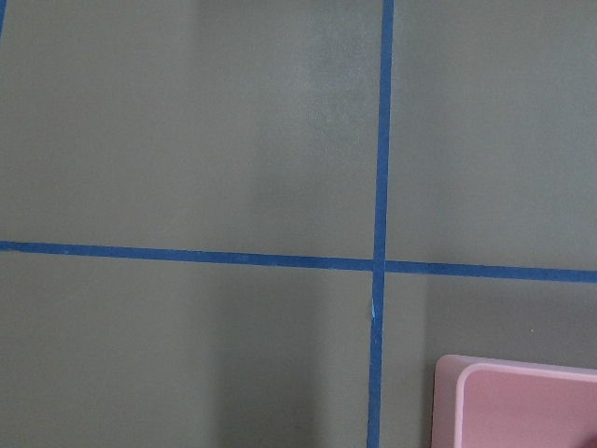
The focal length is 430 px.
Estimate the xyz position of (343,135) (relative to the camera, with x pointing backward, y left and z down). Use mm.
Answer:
(-396, -41, -80)

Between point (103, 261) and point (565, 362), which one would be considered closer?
point (565, 362)

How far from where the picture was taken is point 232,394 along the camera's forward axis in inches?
14.68

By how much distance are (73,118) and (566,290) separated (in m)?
0.478

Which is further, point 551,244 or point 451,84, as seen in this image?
point 451,84

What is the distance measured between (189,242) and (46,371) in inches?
6.88

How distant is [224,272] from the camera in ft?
1.275

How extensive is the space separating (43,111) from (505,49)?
1.467 feet

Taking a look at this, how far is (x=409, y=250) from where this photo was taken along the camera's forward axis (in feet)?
1.235

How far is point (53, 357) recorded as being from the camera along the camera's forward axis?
1.286 ft

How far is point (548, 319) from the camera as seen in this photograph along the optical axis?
358mm

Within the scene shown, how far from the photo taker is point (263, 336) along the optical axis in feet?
1.238

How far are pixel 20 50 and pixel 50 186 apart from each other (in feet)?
0.497

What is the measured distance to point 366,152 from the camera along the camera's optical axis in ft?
1.287

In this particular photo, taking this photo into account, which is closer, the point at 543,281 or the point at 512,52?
the point at 543,281

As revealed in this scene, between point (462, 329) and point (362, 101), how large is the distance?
220 millimetres

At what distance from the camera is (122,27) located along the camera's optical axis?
1.423 feet

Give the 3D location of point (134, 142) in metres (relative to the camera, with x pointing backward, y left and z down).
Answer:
(-0.414, 0.158, -0.077)

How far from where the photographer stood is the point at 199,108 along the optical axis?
413mm

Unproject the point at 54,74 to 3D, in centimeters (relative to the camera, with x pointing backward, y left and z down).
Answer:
(-43.3, 24.7, -15.0)

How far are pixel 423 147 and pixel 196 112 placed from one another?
0.707 feet
